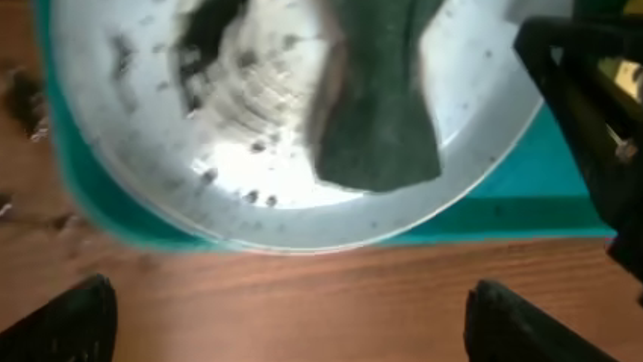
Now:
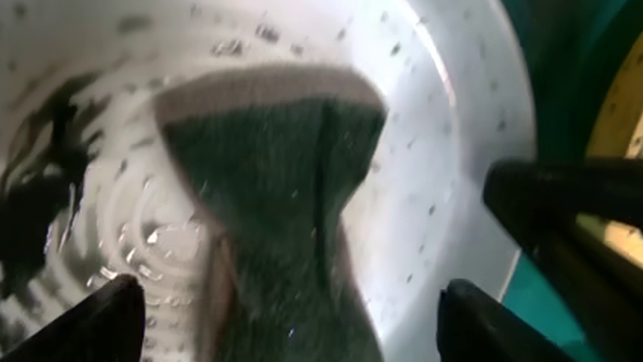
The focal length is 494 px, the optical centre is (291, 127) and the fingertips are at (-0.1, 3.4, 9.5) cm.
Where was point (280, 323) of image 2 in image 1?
[376, 93]
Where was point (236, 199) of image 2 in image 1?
[358, 9]
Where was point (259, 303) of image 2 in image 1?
[363, 83]
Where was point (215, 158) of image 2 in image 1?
out of view
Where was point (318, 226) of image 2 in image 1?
[406, 35]
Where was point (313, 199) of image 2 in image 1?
[407, 14]
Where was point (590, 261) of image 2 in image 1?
[592, 97]
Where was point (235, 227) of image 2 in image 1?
[353, 32]
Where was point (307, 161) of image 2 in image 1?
out of view
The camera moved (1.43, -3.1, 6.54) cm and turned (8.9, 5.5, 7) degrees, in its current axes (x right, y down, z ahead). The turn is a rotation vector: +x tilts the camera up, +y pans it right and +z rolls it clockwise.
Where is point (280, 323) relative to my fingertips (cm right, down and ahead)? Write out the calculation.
In image 1: (376, 93)
Lens distortion: small
Corrected for the turn = (376, 93) rotated by (-8.9, -5.5, -7) degrees = (328, 163)
Shift in y = 163 - 323 = -160 px
Pixels from centre = 163 - 127 = 36 px
Depth = (focal length × move down - pixels from centre × move ahead) / shift = (494 × (-3.1) - 36 × 6.54) / (-160) = (-1531.4 - 235.44) / (-160) = -1766.84 / (-160) = 11.0 cm
Right of the camera = (x - centre x) × depth / focal length = (280 - 291) × 11.0 / 494 = -0.2 cm
Down from the camera = (y - centre y) × depth / focal length = (323 - 127) × 11.0 / 494 = 4.4 cm
Offset = (right, down, depth) - fingertips = (-0.2, 4.4, 11.0) - (-0.1, 3.4, 9.5) = (-0.1, 1.0, 1.5) cm
Between the fingers? maybe
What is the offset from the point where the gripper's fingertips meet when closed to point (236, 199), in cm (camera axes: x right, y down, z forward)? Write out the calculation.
In image 1: (358, 9)
Lens distortion: small
Corrected for the turn = (358, 9) rotated by (-8.9, -5.5, -7) degrees = (299, 84)
Shift in y = 84 - 199 = -115 px
Pixels from centre = 84 - 127 = -43 px
Depth = (focal length × move down - pixels from centre × move ahead) / shift = (494 × (-3.1) - (-43) × 6.54) / (-115) = (-1531.4 - (-281.22)) / (-115) = -1250.18 / (-115) = 10.9 cm
Right of the camera = (x - centre x) × depth / focal length = (236 - 291) × 10.9 / 494 = -1.2 cm
Down from the camera = (y - centre y) × depth / focal length = (199 - 127) × 10.9 / 494 = 1.6 cm
Offset = (right, down, depth) - fingertips = (-1.2, 1.6, 10.9) - (-0.1, 3.4, 9.5) = (-1.1, -1.8, 1.4) cm
Between the fingers? no
